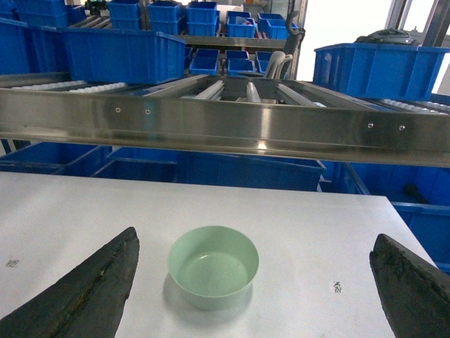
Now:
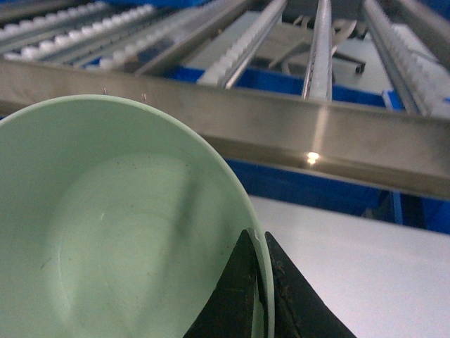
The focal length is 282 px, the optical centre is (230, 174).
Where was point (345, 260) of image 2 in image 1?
[292, 210]
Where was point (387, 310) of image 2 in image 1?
[323, 230]
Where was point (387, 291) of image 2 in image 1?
[322, 221]
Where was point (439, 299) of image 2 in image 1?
[353, 222]
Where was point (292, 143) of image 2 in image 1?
[246, 130]
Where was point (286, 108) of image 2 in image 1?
[240, 106]
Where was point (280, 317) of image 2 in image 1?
on the gripper
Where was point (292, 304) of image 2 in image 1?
on the gripper
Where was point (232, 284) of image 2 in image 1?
on the gripper
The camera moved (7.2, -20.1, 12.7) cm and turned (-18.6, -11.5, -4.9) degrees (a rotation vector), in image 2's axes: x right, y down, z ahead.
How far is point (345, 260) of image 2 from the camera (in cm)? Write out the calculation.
Match in image 1: (292, 210)
Lens distortion: small
With the camera's turn undone = (292, 210) rotated by (18.6, 11.5, 4.9) degrees = (357, 125)
Parallax in y = 125 − 260 = -135 px
Pixels from centre = 125 − 174 = -49 px
Depth = (focal length × move down − pixels from centre × move ahead) / parallax = (282 × (-20.1) − (-49) × 12.7) / (-135) = (-5668.2 − (-622.3)) / (-135) = -5045.9 / (-135) = 37.4 cm
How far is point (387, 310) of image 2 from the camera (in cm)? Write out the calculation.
Match in image 1: (323, 230)
Lens distortion: small
With the camera's turn undone = (323, 230) rotated by (18.6, 11.5, 4.9) degrees = (388, 149)
Parallax in y = 149 − 310 = -161 px
Pixels from centre = 149 − 174 = -25 px
Depth = (focal length × move down − pixels from centre × move ahead) / parallax = (282 × (-20.1) − (-25) × 12.7) / (-161) = (-5668.2 − (-317.5)) / (-161) = -5350.7 / (-161) = 33.2 cm
